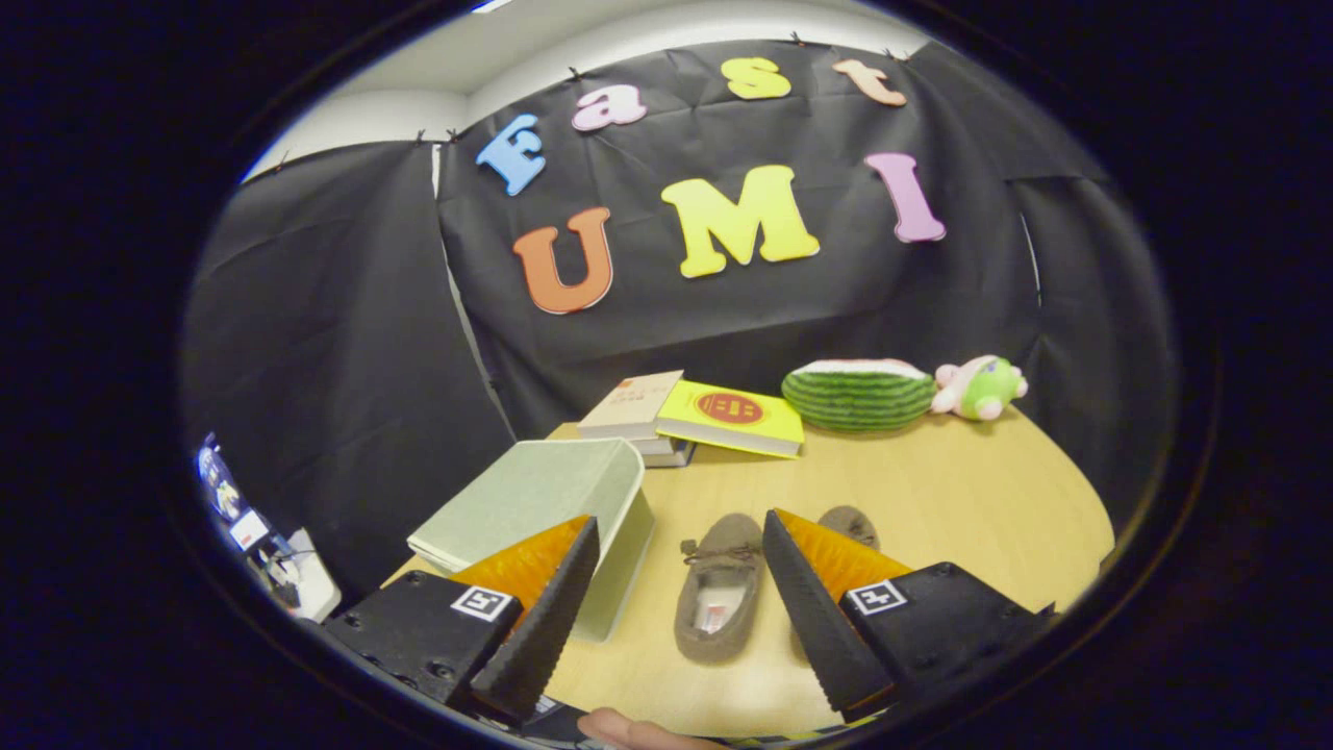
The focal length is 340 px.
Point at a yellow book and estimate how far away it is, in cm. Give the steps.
Location: (710, 415)
Endpoints: (662, 405), (802, 432)
Apparent span = √((802 − 662)² + (432 − 405)²) = 143 px
Actual span ≈ 26.2 cm
Depth = focal length × actual span ÷ apparent span = 340 × 26.2 ÷ 143 = 62.3 cm
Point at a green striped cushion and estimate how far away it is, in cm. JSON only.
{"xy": [849, 394], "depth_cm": 53.5}
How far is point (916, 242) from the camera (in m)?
0.631
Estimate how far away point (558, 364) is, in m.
0.991
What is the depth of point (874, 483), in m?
0.408
